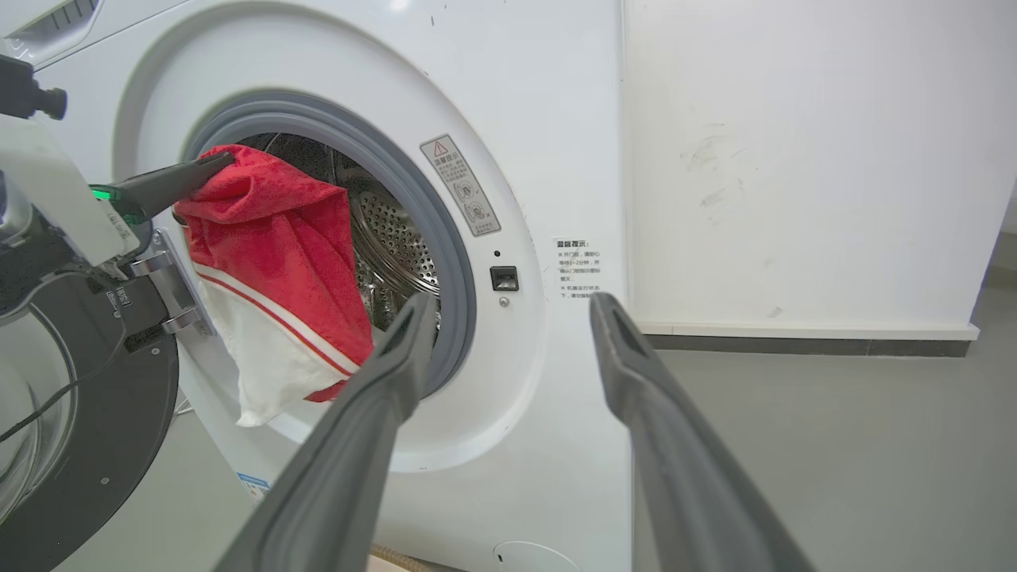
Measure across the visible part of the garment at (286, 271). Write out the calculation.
Real span ≈ 12.5 cm
Edge pixels: (201, 296), (352, 252)
Span in the image = √((352 - 201)² + (296 - 252)²) = 157 px
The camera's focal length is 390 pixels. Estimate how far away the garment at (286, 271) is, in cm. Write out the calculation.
Depth = focal length · real span / span in the image = 390 · 12.5 / 157 = 31.1 cm
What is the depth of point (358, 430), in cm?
7.0
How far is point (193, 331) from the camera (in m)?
0.483
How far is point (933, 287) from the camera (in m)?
0.715
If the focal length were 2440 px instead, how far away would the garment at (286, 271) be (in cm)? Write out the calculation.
Depth = focal length · real span / span in the image = 2440 · 12.5 / 157 = 194.3 cm
